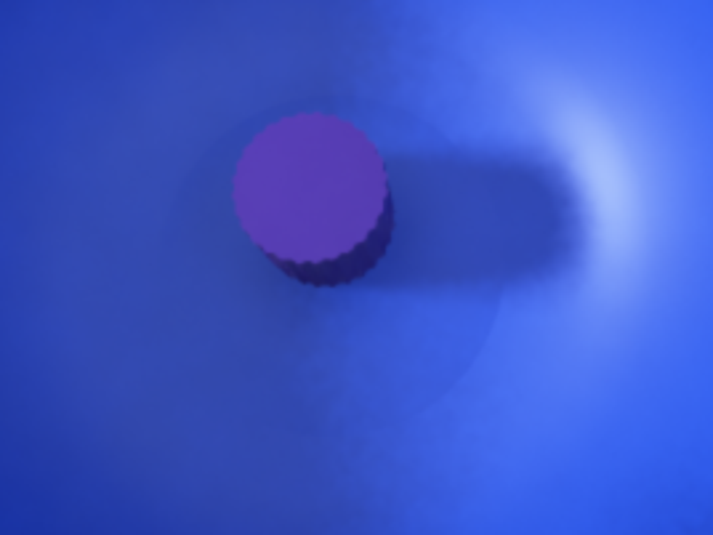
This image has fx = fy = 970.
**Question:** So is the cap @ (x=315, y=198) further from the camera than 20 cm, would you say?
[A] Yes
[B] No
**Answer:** B

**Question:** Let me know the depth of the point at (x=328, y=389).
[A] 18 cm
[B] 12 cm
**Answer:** A

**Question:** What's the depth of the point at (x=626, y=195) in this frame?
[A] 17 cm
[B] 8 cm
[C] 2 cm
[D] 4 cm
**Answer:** A

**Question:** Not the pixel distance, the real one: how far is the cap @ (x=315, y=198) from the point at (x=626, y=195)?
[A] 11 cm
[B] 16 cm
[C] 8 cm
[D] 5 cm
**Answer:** D

